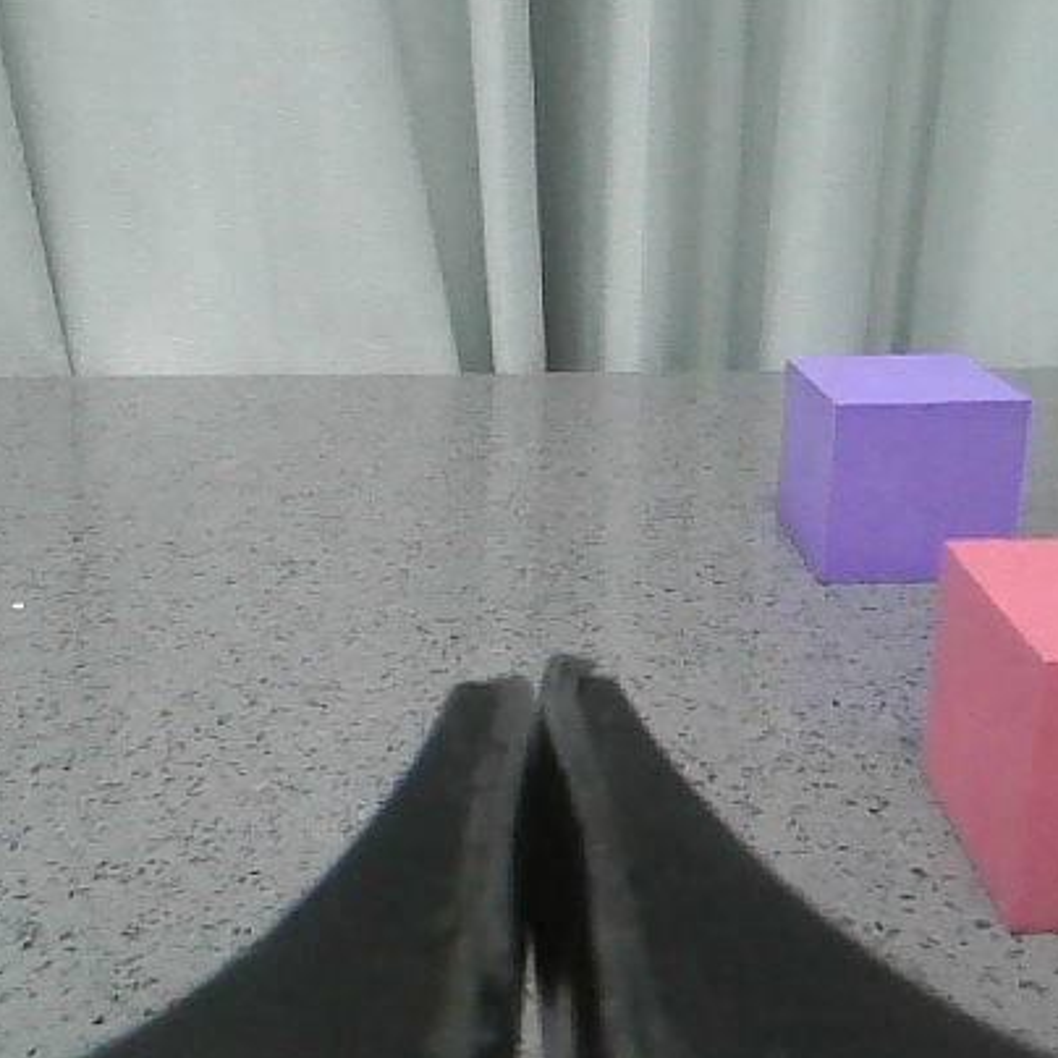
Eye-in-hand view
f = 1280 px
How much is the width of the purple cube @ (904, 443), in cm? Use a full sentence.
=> Side to side, the width of the purple cube @ (904, 443) is about 8.0 centimeters.
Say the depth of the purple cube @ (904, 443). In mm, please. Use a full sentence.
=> Looking through the camera, the purple cube @ (904, 443) is about 393 millimeters away.
